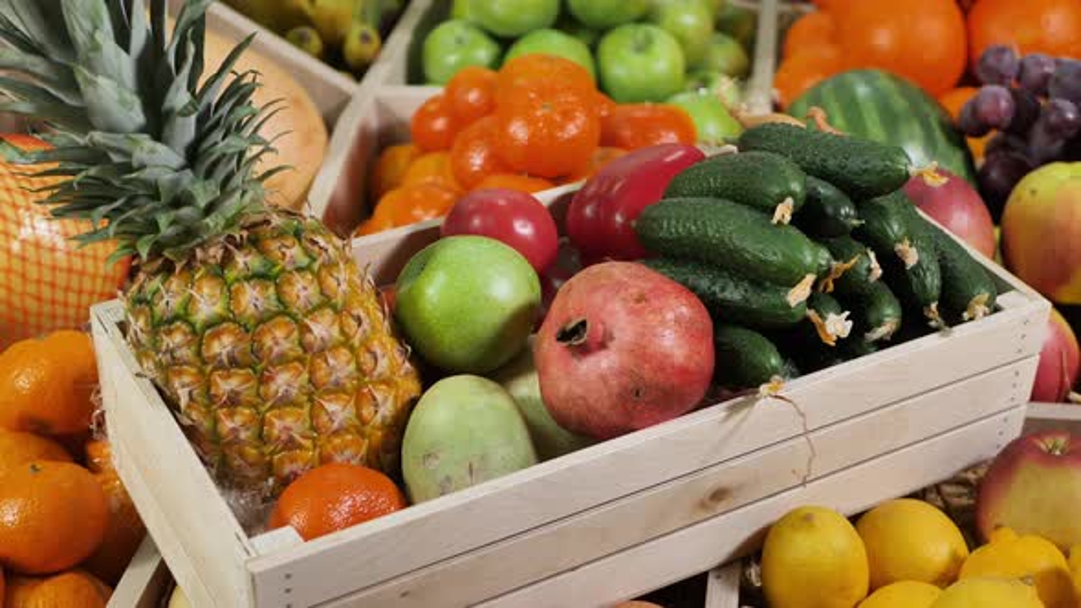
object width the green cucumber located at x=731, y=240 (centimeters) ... 3.1
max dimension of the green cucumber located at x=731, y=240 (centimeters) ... 9.7
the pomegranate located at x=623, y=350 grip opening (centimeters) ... 8.7
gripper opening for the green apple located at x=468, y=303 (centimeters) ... 7.6
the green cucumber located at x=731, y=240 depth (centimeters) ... 88.1
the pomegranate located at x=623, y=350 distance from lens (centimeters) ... 85.0
